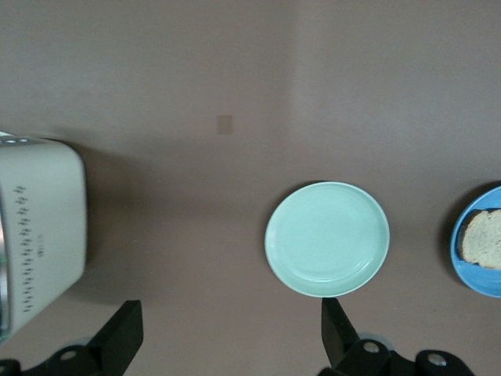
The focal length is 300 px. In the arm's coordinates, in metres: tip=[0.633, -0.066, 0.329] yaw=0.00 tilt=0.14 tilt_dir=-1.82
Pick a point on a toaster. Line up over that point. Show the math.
Toaster: at (40, 235)
Where the gripper would land: (253, 182)
Gap right in the image ≈ -0.274 m
Gap up in the image ≈ -0.041 m
Image right, in the arm's axes = (cos(yaw), sin(yaw)) = (cos(0.00), sin(0.00)) = (1.000, 0.000)
Image up, in the arm's axes = (-sin(yaw), cos(yaw)) = (0.000, 1.000)
Move = gap right * image right + gap up * image up = -0.274 * (1.000, 0.000) + (-0.041) * (0.000, 1.000) = (-0.274, -0.041) m
Goal = tip + move = (0.633, -0.066) + (-0.274, -0.041) = (0.359, -0.107) m
Distance to move = sqrt((-0.274)^2 + (-0.041)^2) = 0.277 m
Lined up to begin with (within 0.02 m)? 0.277 >= 0.02, so no
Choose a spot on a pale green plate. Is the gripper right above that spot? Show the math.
Pale green plate: at (327, 238)
Where the gripper would land: (253, 182)
Gap right in the image ≈ 0.121 m
Gap up in the image ≈ -0.095 m
Image right, in the arm's axes = (cos(yaw), sin(yaw)) = (cos(0.00), sin(0.00)) = (1.000, 0.000)
Image up, in the arm's axes = (-sin(yaw), cos(yaw)) = (0.000, 1.000)
Move = gap right * image right + gap up * image up = 0.121 * (1.000, 0.000) + (-0.095) * (0.000, 1.000) = (0.121, -0.095) m
Goal = tip + move = (0.633, -0.066) + (0.121, -0.095) = (0.754, -0.161) m
Distance to move = sqrt(0.121^2 + (-0.095)^2) = 0.154 m
Lined up (within 0.02 m)? 0.154 >= 0.02, so no
